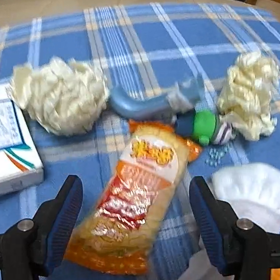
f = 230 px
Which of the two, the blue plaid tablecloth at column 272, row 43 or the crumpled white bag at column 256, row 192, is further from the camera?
The blue plaid tablecloth.
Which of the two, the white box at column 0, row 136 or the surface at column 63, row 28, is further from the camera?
The surface at column 63, row 28.
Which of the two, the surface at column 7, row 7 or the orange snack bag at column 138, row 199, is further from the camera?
The surface at column 7, row 7.
